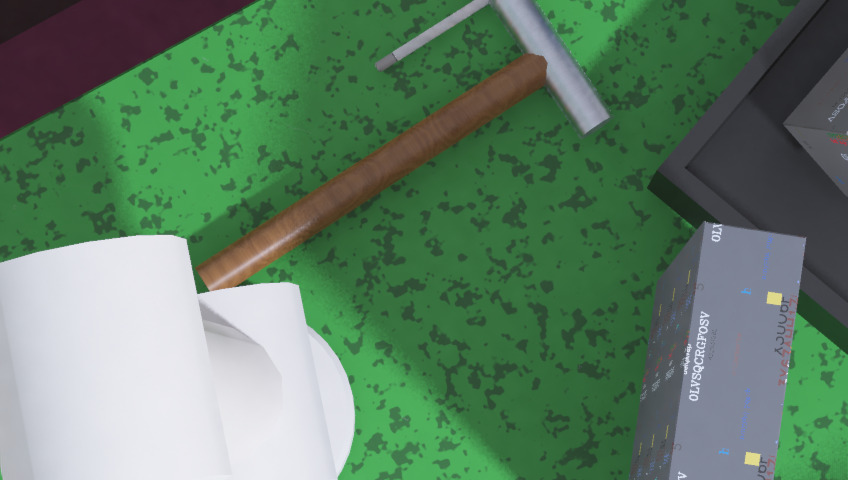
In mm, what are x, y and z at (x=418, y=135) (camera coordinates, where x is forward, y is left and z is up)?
(1681, 4, 68)

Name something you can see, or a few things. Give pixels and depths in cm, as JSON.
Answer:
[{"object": "hammer", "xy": [425, 142], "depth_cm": 168.0}]

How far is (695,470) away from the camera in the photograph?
139.4 cm

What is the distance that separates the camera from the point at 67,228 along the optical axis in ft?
5.571

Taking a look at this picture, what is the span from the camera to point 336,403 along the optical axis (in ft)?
5.407

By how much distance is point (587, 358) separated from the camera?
66.42 inches

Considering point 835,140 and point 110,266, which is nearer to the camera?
point 110,266

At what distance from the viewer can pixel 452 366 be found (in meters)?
1.686

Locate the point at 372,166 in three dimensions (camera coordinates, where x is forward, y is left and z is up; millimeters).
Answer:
(1678, 34, 48)

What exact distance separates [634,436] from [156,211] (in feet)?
1.140

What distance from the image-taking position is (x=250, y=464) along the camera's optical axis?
145.8 cm

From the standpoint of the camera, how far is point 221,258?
5.485 ft

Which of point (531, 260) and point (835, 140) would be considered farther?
point (531, 260)

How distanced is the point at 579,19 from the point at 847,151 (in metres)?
0.225

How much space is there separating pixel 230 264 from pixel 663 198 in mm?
287

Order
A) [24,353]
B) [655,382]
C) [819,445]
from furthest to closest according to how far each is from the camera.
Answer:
[819,445] > [655,382] > [24,353]

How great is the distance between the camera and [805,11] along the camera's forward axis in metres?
1.641

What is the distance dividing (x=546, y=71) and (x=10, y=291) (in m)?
0.570
